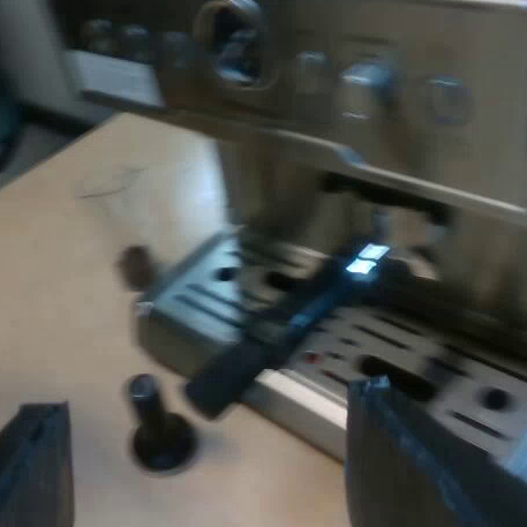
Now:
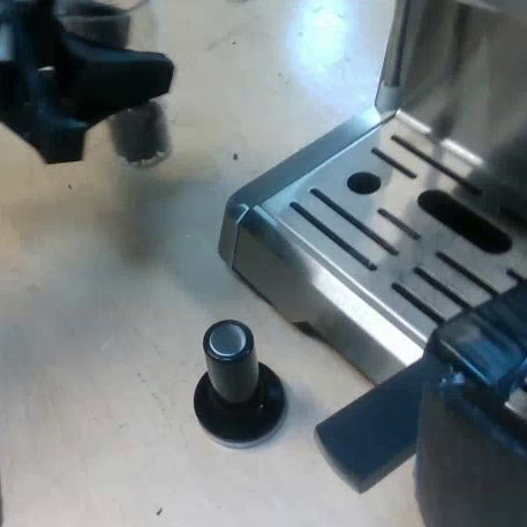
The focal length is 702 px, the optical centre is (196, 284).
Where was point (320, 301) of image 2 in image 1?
[206, 357]
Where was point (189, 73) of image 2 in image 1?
[98, 227]
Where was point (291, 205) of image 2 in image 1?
[174, 298]
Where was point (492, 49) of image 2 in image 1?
[284, 174]
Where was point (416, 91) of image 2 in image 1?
[250, 213]
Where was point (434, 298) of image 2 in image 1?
hidden
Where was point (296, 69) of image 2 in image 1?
[177, 213]
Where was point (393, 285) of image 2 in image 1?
hidden
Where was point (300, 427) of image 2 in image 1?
[208, 452]
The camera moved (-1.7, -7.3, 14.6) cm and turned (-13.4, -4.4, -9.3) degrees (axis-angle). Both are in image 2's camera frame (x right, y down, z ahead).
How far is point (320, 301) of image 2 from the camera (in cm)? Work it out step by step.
In image 1: (206, 357)
Lens distortion: small
With the camera's turn undone = (206, 357) rotated by (13.4, 4.4, 9.3) degrees = (262, 198)
Parallax in y = 198 − 301 = -103 px
Pixels from centre = 198 − 284 = -86 px
Depth = (focal length × move down − pixels from centre × move ahead) ÷ parallax = (702 × (-7.3) − (-86) × 14.6) ÷ (-103) = (-5124.6 − (-1255.6)) ÷ (-103) = -3869 ÷ (-103) = 37.6 cm
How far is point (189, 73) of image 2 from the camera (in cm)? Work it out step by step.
In image 1: (98, 227)
Lens distortion: small
With the camera's turn undone = (98, 227) rotated by (13.4, 4.4, 9.3) degrees = (174, 45)
Parallax in y = 45 − 73 = -28 px
Pixels from centre = 45 − 284 = -239 px
Depth = (focal length × move down − pixels from centre × move ahead) ÷ parallax = (702 × (-7.3) − (-239) × 14.6) ÷ (-28) = (-5124.6 − (-3489.4)) ÷ (-28) = -1635.2 ÷ (-28) = 58.4 cm
